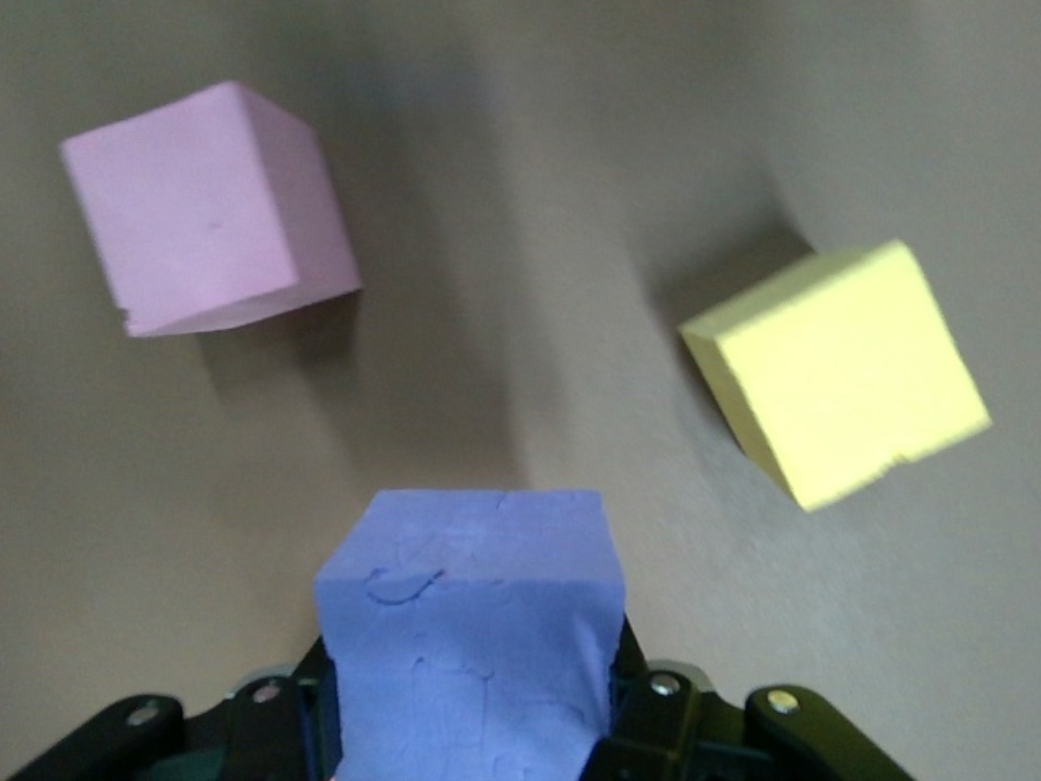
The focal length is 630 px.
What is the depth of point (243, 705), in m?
0.109
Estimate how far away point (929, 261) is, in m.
0.231
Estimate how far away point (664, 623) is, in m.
0.262
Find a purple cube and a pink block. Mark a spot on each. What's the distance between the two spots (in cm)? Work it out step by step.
Purple cube: pixel (472, 606), depth ≈ 12.4 cm
Pink block: pixel (207, 199), depth ≈ 18.9 cm
Difference across the image ≈ 13.2 cm
Depth difference = 18.9 - 12.4 = 6.5 cm
Distance = sqrt(difference across the image^2 + depth difference^2) = sqrt(13.2^2 + 6.5^2) = 14.7 cm
